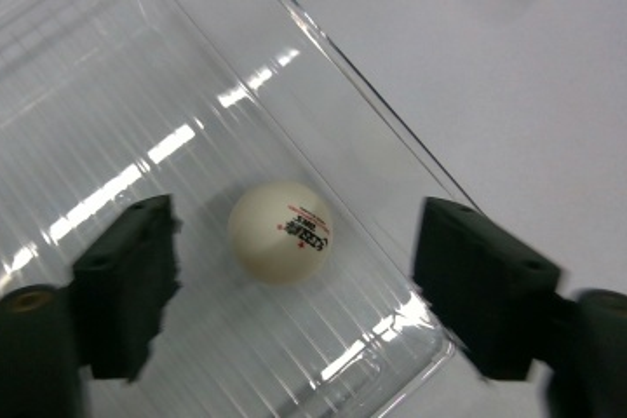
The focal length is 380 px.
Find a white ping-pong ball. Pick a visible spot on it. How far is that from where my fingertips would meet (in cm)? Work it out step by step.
Where the fingertips would meet: at (293, 234), depth ≈ 11.4 cm
White ping-pong ball: at (281, 232), depth ≈ 12.6 cm
Ahead = object depth − fingertip depth = 12.6 − 11.4 = 1.2 cm
Right of the fingertips ≈ -0.3 cm
Down from the fingertips ≈ 0.0 cm
Total distance = √(ahead² + right² + down²) = √(1.2² + (-0.3)² + 0.0²) = 1.2 cm
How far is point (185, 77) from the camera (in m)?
0.178
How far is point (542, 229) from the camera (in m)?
0.176
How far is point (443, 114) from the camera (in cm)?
18.0
